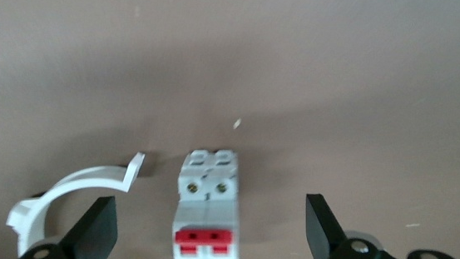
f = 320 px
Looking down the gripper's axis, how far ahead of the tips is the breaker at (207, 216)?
about 1.5 cm
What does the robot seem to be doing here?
Reaching to pick up a circuit breaker
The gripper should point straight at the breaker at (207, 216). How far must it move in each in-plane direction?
0.3 cm to the left, then 1.7 cm down
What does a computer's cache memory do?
It keeps often-used data close to the processor so it can be reached faster.
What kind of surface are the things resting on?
They are on a plain, flat, greyish-brown surface.
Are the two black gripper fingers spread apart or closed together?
Spread apart
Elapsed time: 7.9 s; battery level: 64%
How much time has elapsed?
7.9 s
